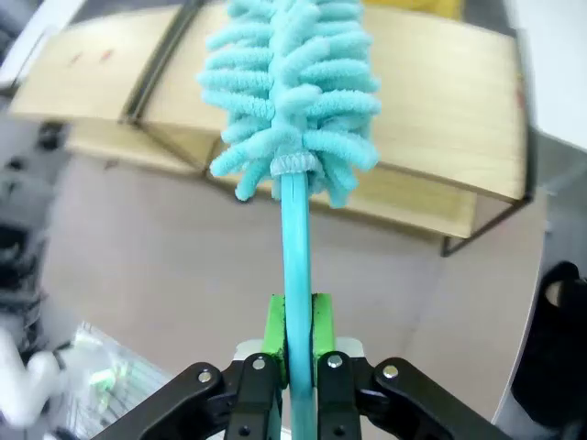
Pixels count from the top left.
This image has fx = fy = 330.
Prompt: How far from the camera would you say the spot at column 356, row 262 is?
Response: Approx. 60.2 cm

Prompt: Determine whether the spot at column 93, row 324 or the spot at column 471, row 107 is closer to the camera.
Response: The spot at column 471, row 107

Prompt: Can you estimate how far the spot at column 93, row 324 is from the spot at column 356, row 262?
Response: Approx. 65.6 cm

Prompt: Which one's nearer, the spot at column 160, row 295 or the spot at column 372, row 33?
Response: The spot at column 372, row 33

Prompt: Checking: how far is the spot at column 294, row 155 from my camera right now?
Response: Approx. 12.5 cm

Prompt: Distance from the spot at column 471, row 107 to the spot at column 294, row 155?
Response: Approx. 23.6 cm

